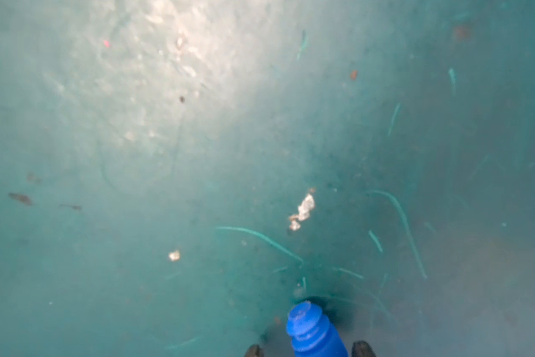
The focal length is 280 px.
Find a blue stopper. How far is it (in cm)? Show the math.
Location: (322, 354)
Endpoints: (294, 353), (336, 330)
Span in pixels = √((336 - 294)² + (353 - 330)²) = 48 px
Real span ≈ 1.5 cm
Distance = focal length · real span / span in pixels = 280 · 1.5 / 48 = 8.8 cm
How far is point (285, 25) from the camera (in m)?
0.074
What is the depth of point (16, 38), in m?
0.072
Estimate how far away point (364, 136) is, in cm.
8.3
